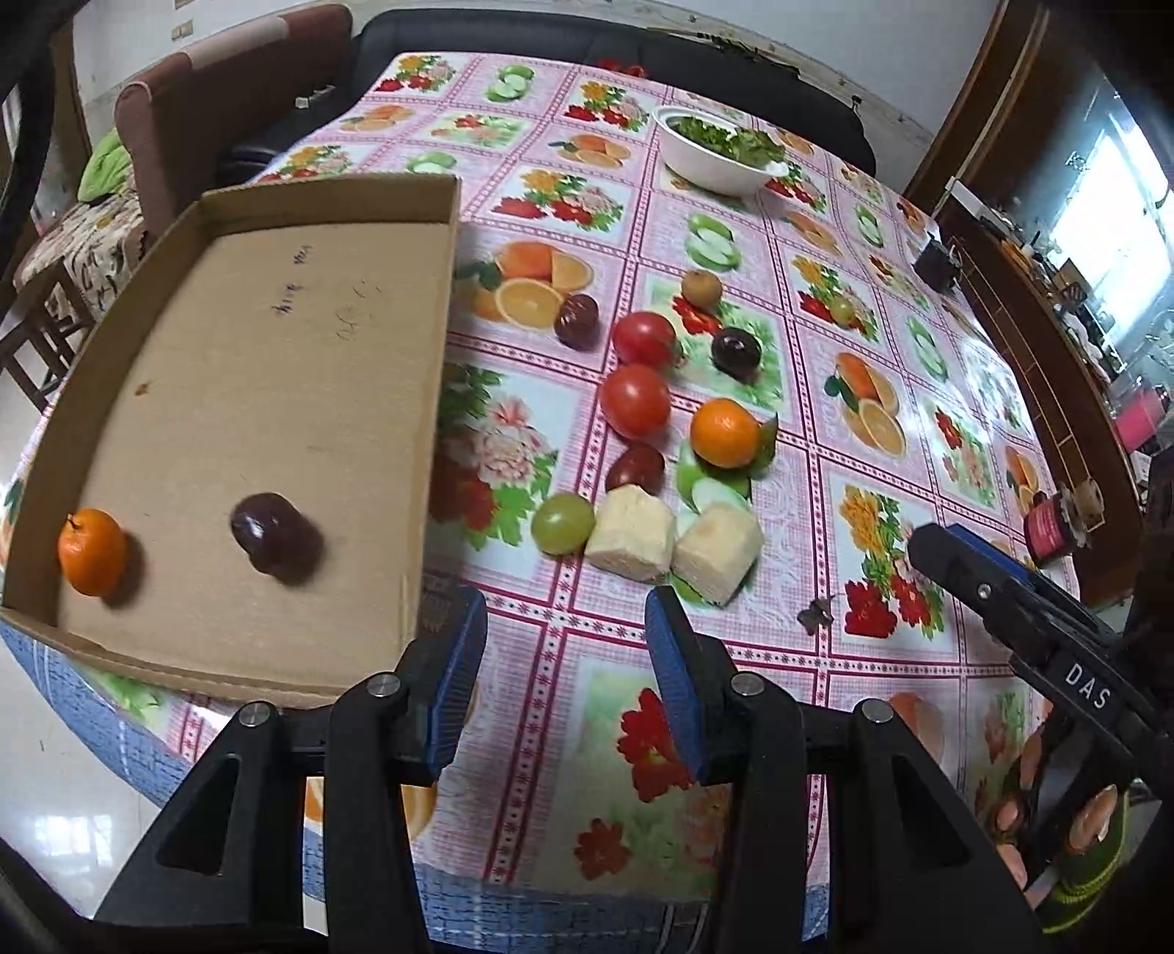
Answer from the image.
Guess how far the cardboard tray is from the lens. Report lengths in mm.

189 millimetres.

What would you say the width of the green grape near (x=560, y=528) is in mm?

22 millimetres.

Is the dark fruit near (x=735, y=352) or is the green grape near (x=560, y=528) the farther one from the camera?

The dark fruit.

